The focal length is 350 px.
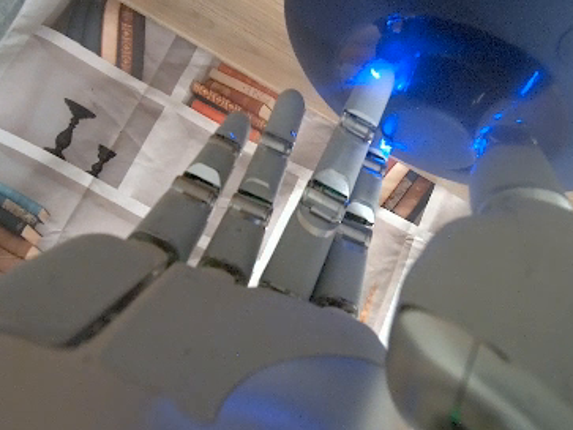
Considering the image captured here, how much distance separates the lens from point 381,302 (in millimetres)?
536

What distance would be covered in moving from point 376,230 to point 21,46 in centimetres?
57.3

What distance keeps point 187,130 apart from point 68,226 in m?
0.202

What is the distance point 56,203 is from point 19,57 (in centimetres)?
20.0

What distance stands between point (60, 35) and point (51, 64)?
0.135ft

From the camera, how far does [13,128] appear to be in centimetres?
53.7

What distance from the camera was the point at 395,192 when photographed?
0.559 metres

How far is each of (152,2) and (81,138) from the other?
8.15 inches

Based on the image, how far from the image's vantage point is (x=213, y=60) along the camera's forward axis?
1.831ft

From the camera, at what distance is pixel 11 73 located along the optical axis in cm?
53.5

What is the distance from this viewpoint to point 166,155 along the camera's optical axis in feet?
1.775

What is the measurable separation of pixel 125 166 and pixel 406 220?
0.432 m

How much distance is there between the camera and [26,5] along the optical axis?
541 mm

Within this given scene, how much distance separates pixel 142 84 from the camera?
1.817ft

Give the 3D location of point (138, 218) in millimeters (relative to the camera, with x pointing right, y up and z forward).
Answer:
(-208, -4, 529)

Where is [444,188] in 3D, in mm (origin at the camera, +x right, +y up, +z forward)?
(264, 40, 563)

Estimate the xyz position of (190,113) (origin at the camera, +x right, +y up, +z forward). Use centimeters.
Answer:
(-14.3, 14.3, 54.8)

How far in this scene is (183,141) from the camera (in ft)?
1.785
